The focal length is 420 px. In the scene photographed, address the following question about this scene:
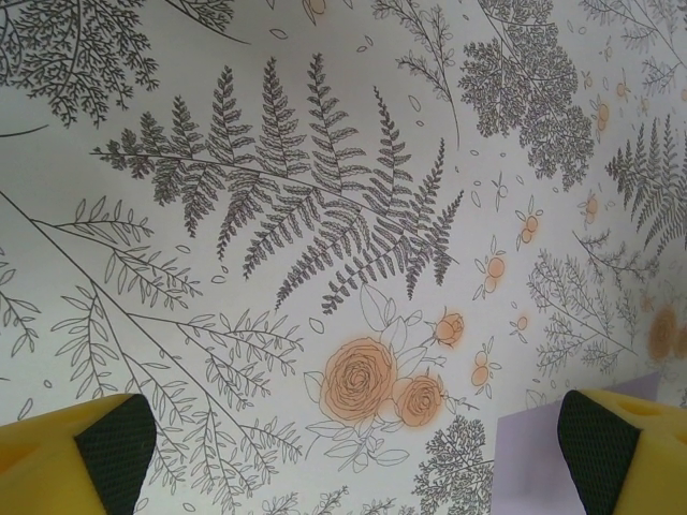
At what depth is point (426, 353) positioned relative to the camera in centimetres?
21.1

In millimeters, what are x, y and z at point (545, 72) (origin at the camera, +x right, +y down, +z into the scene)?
(112, -105, 234)

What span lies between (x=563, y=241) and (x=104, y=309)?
0.813 ft

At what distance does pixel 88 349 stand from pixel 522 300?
8.55 inches

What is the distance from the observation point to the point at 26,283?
0.415 feet

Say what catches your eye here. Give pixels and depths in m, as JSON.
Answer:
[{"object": "table", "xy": [268, 215], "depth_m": 0.163}]

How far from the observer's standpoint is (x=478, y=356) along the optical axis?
231 millimetres

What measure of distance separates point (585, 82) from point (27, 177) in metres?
0.286

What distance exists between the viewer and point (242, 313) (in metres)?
0.162

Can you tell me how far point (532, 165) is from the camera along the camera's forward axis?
0.777 feet

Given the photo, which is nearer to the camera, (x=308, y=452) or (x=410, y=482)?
(x=308, y=452)

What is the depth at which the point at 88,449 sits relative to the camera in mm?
73

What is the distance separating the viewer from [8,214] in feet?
0.403

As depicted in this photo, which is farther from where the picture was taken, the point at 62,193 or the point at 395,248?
the point at 395,248

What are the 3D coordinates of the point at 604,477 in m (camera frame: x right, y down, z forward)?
(0.049, 0.042, 0.078)

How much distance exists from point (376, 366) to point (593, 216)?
183 mm

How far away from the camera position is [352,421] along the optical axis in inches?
7.60

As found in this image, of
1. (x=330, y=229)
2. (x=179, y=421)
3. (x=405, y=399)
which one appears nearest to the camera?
(x=179, y=421)
